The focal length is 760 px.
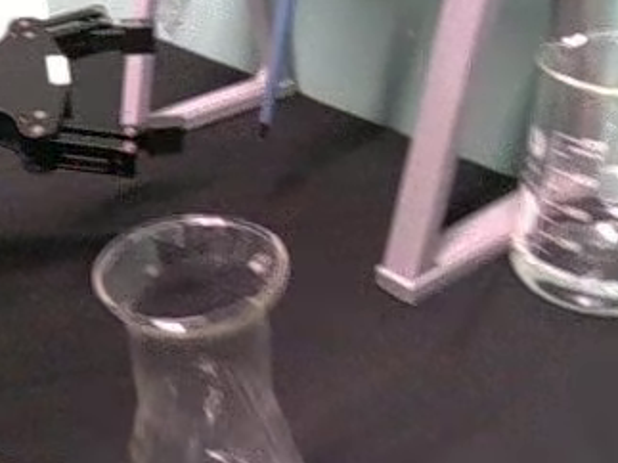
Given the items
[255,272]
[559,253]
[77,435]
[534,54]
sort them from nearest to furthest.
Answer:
[255,272] < [77,435] < [559,253] < [534,54]

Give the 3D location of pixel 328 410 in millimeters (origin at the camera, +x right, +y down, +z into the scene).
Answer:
(8, 81, 339)

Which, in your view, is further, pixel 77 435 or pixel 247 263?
pixel 77 435

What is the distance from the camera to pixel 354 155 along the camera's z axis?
56.7cm

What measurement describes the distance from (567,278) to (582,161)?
0.063 m

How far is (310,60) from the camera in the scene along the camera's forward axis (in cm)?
65.9

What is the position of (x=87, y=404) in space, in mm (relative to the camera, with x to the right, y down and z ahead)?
(-104, 81, 338)

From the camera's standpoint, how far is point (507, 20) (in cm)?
50.0

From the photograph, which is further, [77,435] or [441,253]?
[441,253]

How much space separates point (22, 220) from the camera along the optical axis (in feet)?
1.608

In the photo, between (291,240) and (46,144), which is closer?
(46,144)

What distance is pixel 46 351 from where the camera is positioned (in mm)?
372

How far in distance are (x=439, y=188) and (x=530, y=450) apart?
134 millimetres

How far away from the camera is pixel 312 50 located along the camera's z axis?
0.652m

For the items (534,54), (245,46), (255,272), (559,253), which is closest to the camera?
(255,272)

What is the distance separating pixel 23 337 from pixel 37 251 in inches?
3.49

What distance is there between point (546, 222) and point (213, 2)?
46.0cm

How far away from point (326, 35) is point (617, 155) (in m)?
0.328

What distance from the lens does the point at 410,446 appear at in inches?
12.66

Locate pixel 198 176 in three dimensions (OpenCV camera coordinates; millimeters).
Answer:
(-80, -39, 543)

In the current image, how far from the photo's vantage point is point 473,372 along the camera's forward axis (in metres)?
0.363

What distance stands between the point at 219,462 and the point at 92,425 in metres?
0.167

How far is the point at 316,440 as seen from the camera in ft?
1.064
